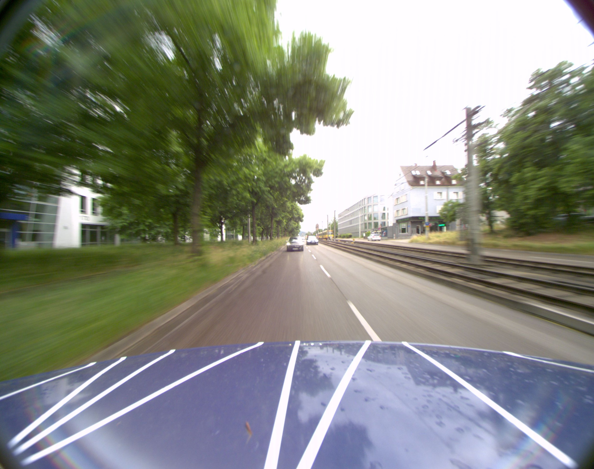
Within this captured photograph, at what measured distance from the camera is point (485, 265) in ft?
33.5

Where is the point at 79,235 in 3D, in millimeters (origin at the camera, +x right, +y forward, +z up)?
(-25860, 24626, 144)

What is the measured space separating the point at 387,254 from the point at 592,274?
8939 millimetres

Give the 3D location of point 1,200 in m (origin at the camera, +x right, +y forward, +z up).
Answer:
(-10.51, 7.38, 1.28)

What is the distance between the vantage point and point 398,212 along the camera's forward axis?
52393mm

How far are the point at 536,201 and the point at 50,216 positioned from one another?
48.8m

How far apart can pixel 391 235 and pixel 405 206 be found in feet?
32.5

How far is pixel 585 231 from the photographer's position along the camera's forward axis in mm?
17362

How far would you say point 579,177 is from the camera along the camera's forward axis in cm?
1495

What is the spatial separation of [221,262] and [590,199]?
2504 cm

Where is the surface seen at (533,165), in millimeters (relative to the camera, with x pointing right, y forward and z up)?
(20934, 18550, 6349)

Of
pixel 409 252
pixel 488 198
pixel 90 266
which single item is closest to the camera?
pixel 90 266

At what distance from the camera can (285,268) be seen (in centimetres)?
1054

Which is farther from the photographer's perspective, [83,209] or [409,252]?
[83,209]

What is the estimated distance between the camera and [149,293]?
13.9ft

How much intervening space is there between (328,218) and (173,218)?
141 feet

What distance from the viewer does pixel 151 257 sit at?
11326 mm

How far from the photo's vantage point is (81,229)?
2507cm

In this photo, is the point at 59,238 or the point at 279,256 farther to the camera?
the point at 59,238

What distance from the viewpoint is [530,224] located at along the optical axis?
64.5ft

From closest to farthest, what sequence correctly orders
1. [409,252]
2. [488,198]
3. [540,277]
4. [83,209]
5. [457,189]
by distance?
[540,277], [409,252], [488,198], [83,209], [457,189]

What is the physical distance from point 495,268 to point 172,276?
42.6ft

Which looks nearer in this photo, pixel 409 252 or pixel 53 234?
pixel 409 252
